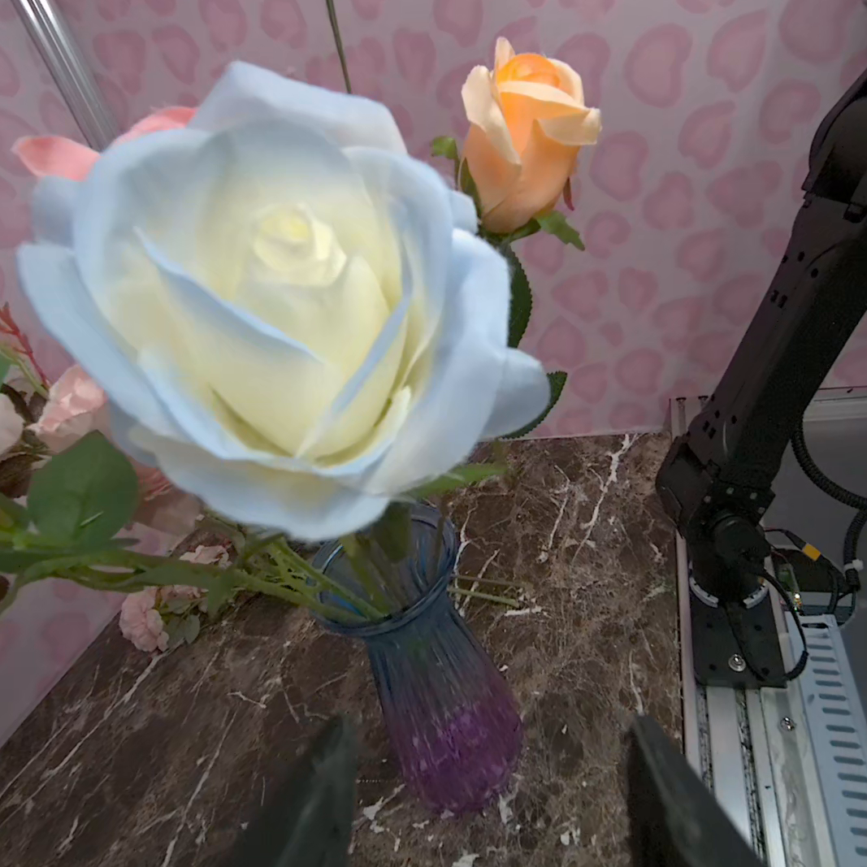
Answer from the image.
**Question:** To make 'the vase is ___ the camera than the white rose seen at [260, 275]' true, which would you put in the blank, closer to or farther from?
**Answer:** farther from

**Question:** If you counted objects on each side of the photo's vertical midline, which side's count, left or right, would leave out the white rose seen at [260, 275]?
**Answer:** right

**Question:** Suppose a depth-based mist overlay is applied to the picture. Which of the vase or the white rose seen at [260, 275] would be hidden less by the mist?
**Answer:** the white rose

